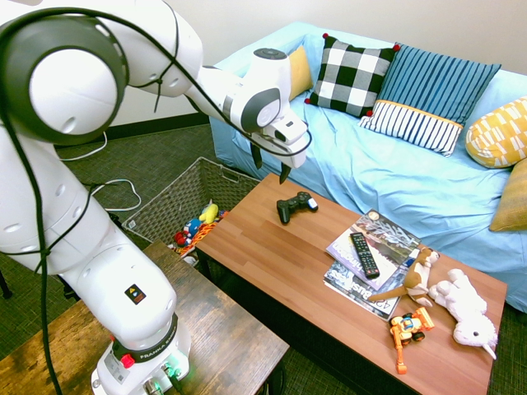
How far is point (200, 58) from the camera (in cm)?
42.3
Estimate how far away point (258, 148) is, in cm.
86.2
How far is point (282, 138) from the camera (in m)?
0.724
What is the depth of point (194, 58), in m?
0.414
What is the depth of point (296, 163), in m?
0.761
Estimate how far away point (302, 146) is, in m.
0.746
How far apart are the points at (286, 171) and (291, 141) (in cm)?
14.0
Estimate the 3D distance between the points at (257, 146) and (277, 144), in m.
0.094
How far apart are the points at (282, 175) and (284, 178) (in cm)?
1.5
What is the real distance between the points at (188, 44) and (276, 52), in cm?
28.4
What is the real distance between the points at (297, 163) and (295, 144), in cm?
5.1
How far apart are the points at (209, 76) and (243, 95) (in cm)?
8.9
